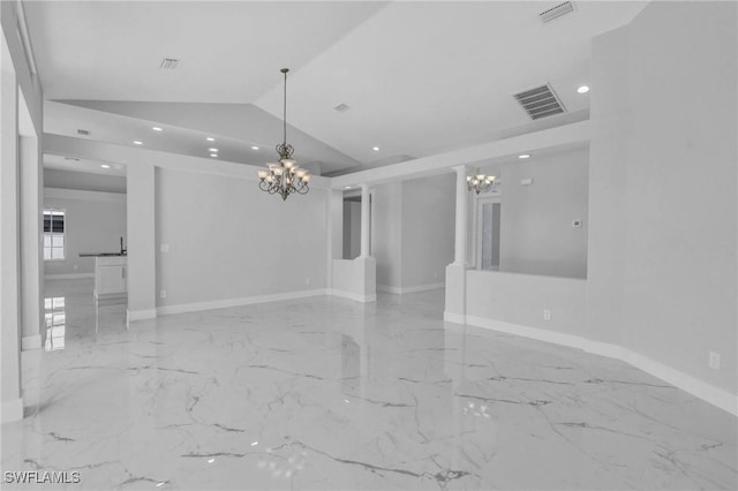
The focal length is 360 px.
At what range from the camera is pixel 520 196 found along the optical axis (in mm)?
6125

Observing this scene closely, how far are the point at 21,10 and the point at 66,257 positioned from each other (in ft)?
33.1

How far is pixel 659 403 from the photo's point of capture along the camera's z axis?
280 centimetres

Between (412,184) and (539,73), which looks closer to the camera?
(539,73)

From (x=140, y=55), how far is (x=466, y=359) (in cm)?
503

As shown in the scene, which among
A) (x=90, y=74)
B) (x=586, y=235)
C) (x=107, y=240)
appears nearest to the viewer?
(x=90, y=74)

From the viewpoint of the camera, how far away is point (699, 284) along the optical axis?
9.75ft

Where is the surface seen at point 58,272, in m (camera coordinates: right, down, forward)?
(-9.15, 0.80, 10.51)

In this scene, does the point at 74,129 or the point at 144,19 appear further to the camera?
the point at 74,129

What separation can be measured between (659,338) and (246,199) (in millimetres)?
6332

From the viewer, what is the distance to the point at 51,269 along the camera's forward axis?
1042 cm

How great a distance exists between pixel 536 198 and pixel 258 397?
5.17 m

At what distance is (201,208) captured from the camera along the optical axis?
20.5ft

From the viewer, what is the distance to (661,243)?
3.34m

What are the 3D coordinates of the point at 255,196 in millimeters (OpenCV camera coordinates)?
(-2188, -944, 6875)

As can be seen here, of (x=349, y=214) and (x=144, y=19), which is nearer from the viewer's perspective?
(x=144, y=19)

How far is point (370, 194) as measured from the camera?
9.10 meters

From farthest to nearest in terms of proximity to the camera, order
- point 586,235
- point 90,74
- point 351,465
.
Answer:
point 586,235, point 90,74, point 351,465

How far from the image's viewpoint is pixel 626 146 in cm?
370

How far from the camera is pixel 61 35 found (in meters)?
3.47

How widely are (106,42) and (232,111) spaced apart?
270 centimetres

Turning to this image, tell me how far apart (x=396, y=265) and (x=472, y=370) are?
16.1 feet

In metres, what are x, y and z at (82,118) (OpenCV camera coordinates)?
(-4.53, -2.01, 5.64)
